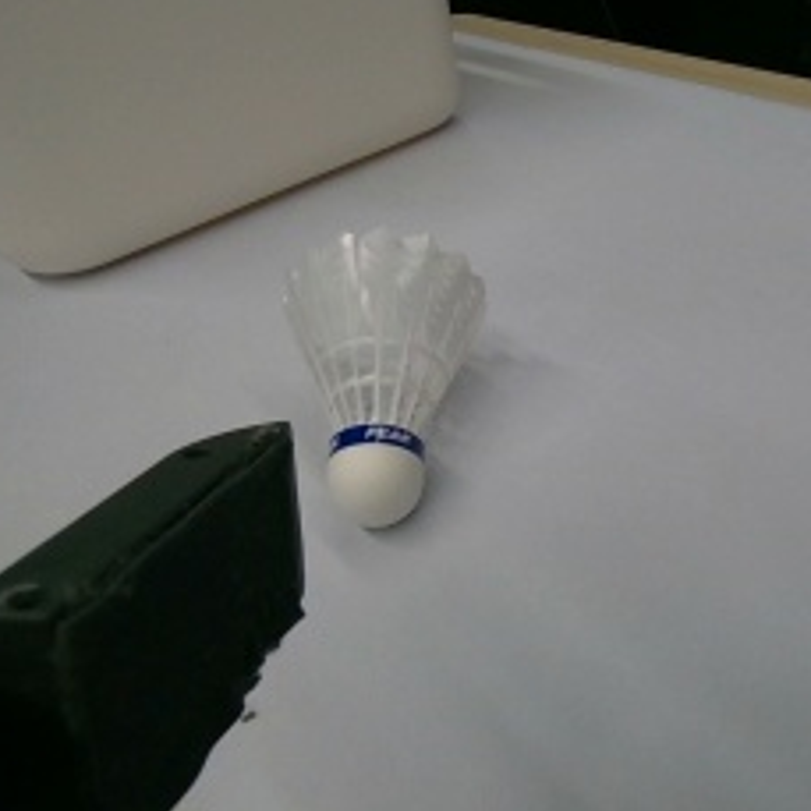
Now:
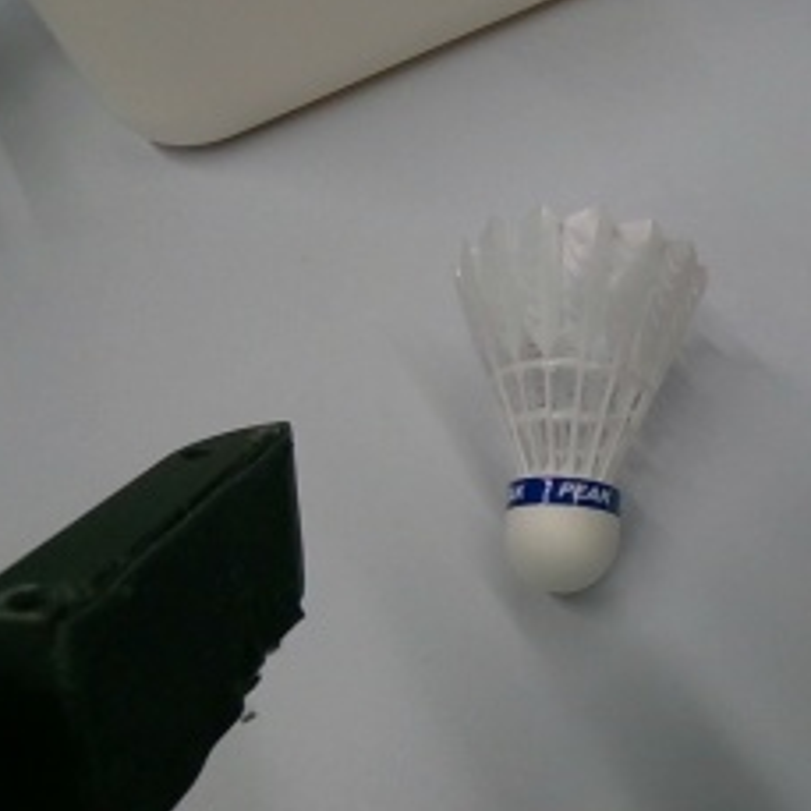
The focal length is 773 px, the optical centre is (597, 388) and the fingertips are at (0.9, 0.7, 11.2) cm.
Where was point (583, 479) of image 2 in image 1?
[386, 425]
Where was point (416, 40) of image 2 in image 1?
[267, 182]
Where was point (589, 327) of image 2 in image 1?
[383, 313]
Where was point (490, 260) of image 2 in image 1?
[305, 276]
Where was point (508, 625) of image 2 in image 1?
[335, 562]
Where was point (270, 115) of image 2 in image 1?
[139, 245]
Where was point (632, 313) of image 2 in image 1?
[417, 302]
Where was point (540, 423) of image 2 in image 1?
[350, 389]
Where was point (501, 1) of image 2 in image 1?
[340, 151]
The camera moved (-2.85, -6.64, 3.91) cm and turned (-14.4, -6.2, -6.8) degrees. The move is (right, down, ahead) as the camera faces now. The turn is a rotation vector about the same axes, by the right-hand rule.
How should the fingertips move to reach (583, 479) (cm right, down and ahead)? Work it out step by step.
Same point in image 1: (386, 425)
Lens distortion: small
Corrected for the turn = (386, 425) rotated by (14.4, 6.2, 6.8) degrees = (479, 210)
Parallax in y = 210 − 479 = -269 px
Pixels from centre = 210 − 388 = -178 px
Depth = (focal length × move down − pixels from centre × move ahead) ÷ parallax = (773 × (-6.64) − (-178) × 3.91) ÷ (-269) = (-5132.72 − (-695.98)) ÷ (-269) = -4436.74 ÷ (-269) = 16.5 cm
Right of the camera = (x − centre x) × depth ÷ focal length = (583 − 597) × 16.5 ÷ 773 = -0.3 cm
Down from the camera = (y − centre y) × depth ÷ focal length = (479 − 388) × 16.5 ÷ 773 = 1.9 cm
From the fingertips = (right, down, depth) − fingertips = (-0.3, 1.9, 16.5) − (0.9, 0.7, 11.2) = (-1.2, 1.2, 5.3) cm
Between the fingers? no
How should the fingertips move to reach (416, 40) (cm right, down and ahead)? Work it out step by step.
Same point in image 1: (267, 182)
Lens distortion: small
Corrected for the turn = (267, 182) rotated by (14.4, 6.2, 6.8) degrees = (372, -70)
Parallax in y = -70 − 40 = -110 px
Pixels from centre = -70 − 388 = -458 px
Depth = (focal length × move down − pixels from centre × move ahead) ÷ parallax = (773 × (-6.64) − (-458) × 3.91) ÷ (-110) = (-5132.72 − (-1790.78)) ÷ (-110) = -3341.94 ÷ (-110) = 30.4 cm
Right of the camera = (x − centre x) × depth ÷ focal length = (416 − 597) × 30.4 ÷ 773 = -7.1 cm
Down from the camera = (y − centre y) × depth ÷ focal length = (40 − 388) × 30.4 ÷ 773 = -13.7 cm
From the fingertips = (right, down, depth) − fingertips = (-7.1, -13.7, 30.4) − (0.9, 0.7, 11.2) = (-8.0, -14.4, 19.2) cm
Between the fingers? no
